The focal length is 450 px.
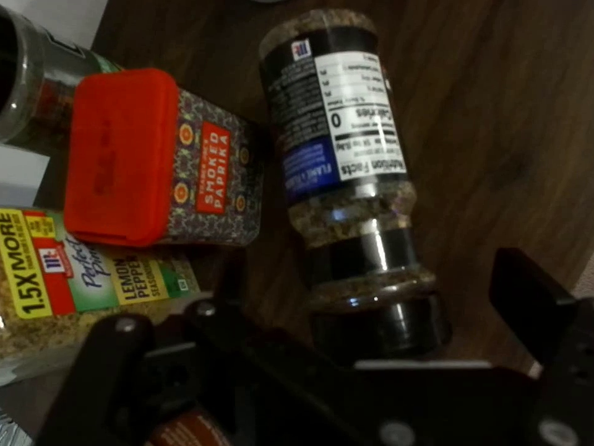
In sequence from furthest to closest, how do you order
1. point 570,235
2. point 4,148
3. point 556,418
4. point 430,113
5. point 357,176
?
point 4,148 → point 430,113 → point 570,235 → point 357,176 → point 556,418

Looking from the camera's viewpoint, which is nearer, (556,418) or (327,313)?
(556,418)

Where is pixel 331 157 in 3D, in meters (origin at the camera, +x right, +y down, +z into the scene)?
(0.012, -0.023, 0.158)

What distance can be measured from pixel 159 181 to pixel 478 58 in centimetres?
14.3

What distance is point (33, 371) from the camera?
0.562 ft

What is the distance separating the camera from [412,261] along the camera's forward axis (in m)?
0.160

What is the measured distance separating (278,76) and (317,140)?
0.100 feet

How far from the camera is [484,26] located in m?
0.196

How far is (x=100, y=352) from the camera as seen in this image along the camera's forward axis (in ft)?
0.319

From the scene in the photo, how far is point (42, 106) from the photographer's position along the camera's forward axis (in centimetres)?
18.1

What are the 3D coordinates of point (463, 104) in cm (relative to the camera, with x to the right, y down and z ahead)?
(7.1, -5.1, 19.7)

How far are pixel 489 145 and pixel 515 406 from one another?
13.2 cm

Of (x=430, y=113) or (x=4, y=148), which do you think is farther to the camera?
(x=4, y=148)

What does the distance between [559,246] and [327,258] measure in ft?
0.308

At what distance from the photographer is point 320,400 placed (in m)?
0.078

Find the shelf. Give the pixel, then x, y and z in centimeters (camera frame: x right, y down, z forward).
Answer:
(507, 142), at (8.7, -3.3, 18.9)

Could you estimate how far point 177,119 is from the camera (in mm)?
166

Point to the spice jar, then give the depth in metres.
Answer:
[346,131], 0.158 metres

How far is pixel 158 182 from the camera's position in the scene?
161mm
